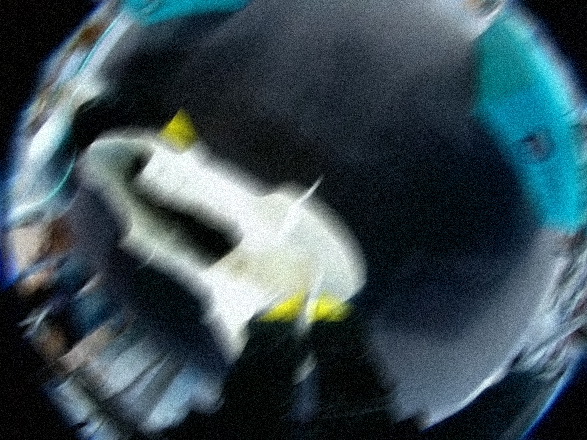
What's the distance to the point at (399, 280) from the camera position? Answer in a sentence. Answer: In this image, the depth of the point at (399, 280) is roughly 20.4 centimeters.
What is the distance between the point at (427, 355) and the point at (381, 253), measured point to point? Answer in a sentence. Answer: Measured in 3D, the distance from the point at (427, 355) to the point at (381, 253) is 22.9 centimeters.
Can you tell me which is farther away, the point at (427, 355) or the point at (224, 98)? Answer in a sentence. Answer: Between the point at (427, 355) and the point at (224, 98), the one lying at greater depth is the point at (427, 355).
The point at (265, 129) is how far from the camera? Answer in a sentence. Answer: The estimated depth of the point at (265, 129) from the camera is 18.4 centimeters.
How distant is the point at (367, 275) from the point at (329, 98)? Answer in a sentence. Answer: Between the point at (329, 98) and the point at (367, 275), the distance is 20.1 centimeters.
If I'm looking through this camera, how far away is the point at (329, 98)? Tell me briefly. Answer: The point at (329, 98) is at a depth of 17.6 centimeters.
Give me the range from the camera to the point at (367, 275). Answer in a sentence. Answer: The camera sees the point at (367, 275) at a depth of 20.4 centimeters.
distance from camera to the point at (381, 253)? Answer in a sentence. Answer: The range from the camera to the point at (381, 253) is 20.0 centimeters.
